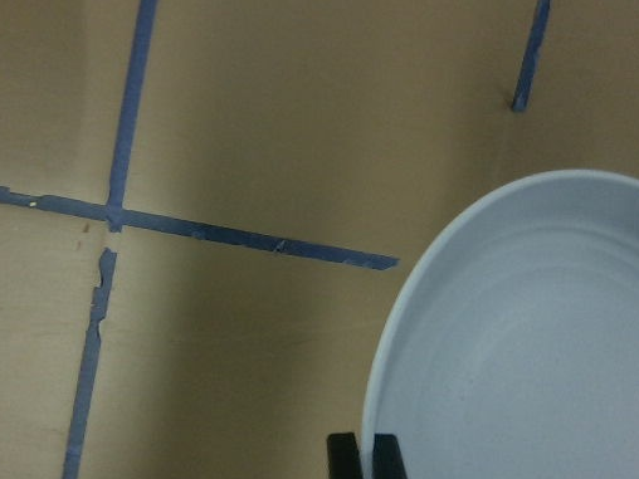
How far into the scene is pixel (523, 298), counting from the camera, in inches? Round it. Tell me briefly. The depth of pixel (523, 298) is 8in.
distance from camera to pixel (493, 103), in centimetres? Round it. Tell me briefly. The depth of pixel (493, 103) is 39cm.
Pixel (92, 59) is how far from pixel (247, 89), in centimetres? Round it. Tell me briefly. Pixel (247, 89) and pixel (92, 59) are 9cm apart.
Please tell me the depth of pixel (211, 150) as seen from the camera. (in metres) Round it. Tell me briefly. The range from the camera to pixel (211, 150) is 0.37m.
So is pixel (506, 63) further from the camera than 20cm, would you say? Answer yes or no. yes
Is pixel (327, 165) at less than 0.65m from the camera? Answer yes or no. yes
